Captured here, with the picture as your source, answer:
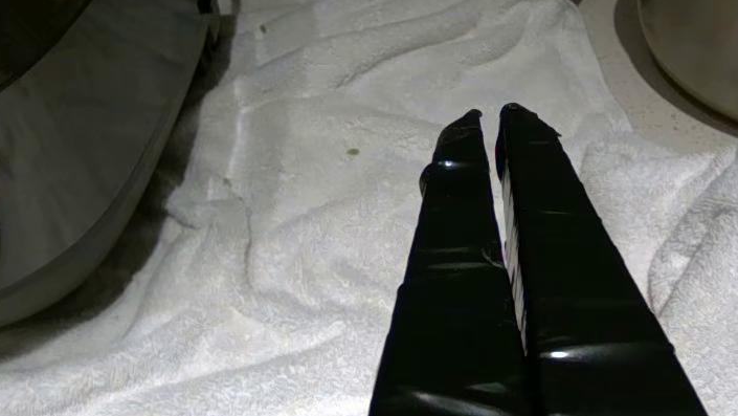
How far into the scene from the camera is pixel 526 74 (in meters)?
0.481

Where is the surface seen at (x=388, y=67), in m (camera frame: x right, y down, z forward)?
(0.016, -0.103, 0.491)

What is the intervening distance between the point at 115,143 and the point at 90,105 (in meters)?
0.026

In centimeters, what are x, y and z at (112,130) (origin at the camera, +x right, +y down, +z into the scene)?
(-11.8, -3.7, 32.9)

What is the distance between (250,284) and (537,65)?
0.868 feet

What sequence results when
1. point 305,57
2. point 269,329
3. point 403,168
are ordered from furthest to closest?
point 305,57 → point 403,168 → point 269,329

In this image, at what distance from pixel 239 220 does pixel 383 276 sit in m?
0.093

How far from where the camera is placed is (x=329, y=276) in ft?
1.201

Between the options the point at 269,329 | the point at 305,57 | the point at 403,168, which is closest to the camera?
the point at 269,329

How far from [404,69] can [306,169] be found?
121mm

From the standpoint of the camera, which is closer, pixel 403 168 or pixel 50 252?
pixel 50 252

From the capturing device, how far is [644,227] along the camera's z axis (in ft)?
1.067

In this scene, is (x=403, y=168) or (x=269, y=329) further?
(x=403, y=168)

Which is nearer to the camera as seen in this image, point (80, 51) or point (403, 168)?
point (80, 51)

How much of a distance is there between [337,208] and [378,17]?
7.73 inches

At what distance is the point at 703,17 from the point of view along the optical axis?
38.9 centimetres

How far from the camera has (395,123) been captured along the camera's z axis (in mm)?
442

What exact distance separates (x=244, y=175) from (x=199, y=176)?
0.027 meters

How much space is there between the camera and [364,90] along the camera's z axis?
0.476m

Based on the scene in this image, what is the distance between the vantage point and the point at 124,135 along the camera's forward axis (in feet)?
1.112

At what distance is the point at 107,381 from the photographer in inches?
13.32

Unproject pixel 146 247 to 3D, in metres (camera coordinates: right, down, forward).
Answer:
(-0.123, 0.021, 0.397)

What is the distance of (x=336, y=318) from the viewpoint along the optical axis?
34.9cm
